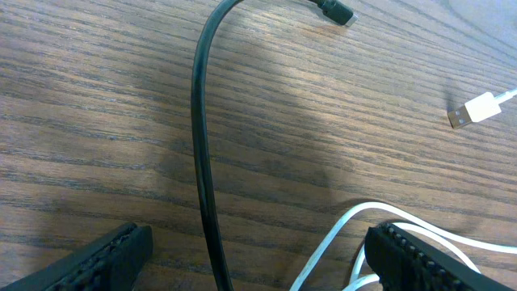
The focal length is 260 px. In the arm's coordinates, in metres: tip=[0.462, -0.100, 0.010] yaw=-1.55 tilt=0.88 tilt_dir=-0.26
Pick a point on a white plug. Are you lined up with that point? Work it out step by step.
White plug: pixel (477, 109)
Going straight down, the gripper lands at: (241, 240)
Offset right in the picture ≈ 0.153 m
Offset up in the picture ≈ 0.085 m
Picture right, in the arm's axes = (cos(yaw), sin(yaw)) = (cos(-1.55), sin(-1.55)) = (0.021, -1.000)
Picture up, in the arm's axes = (-sin(yaw), cos(yaw)) = (1.000, 0.021)
Move = offset right × picture right + offset up × picture up = 0.153 × (0.021, -1.000) + 0.085 × (1.000, 0.021) = (0.088, -0.151) m
Goal = tip + move = (0.462, -0.100) + (0.088, -0.151) = (0.550, -0.251) m
Length of the move = √(0.088² + (-0.151)²) = 0.175 m
Lined up (within 0.02 m)? 0.175 ≥ 0.02, so no
